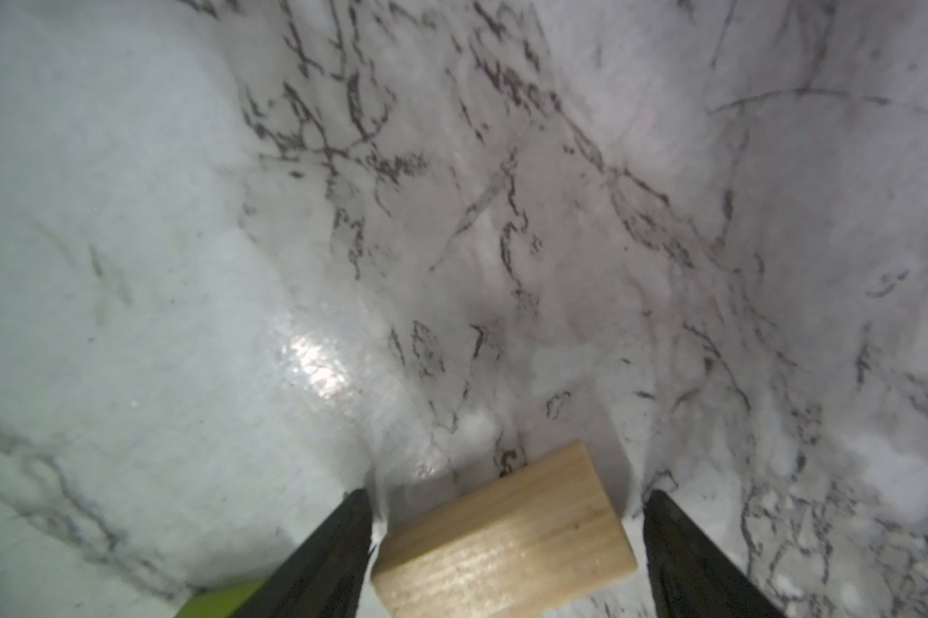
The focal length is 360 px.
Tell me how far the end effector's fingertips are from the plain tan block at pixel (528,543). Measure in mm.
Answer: That's about 12 mm.
